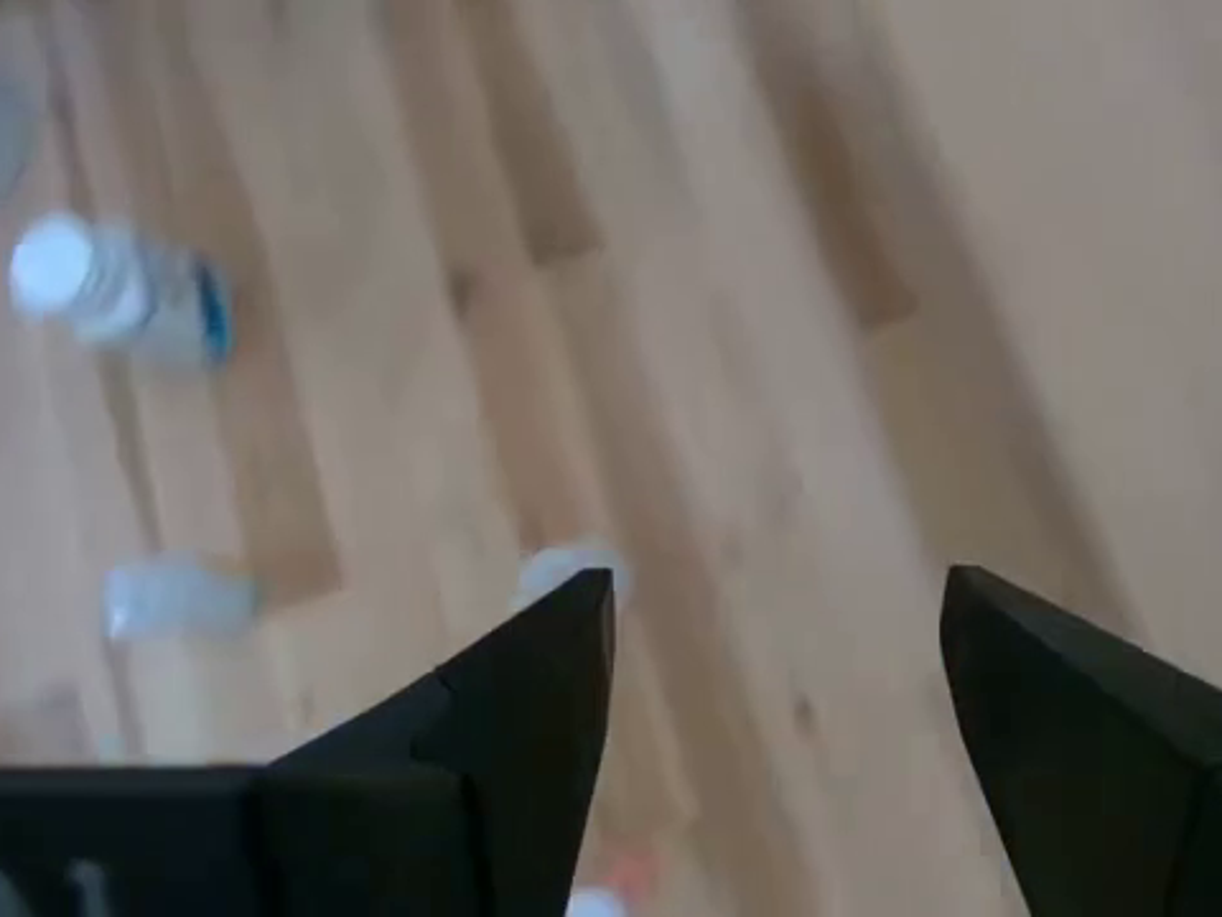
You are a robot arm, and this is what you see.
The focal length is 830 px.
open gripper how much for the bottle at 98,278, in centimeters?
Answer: 5.2
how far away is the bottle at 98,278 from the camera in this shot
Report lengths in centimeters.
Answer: 34.4
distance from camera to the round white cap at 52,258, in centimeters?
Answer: 34.3
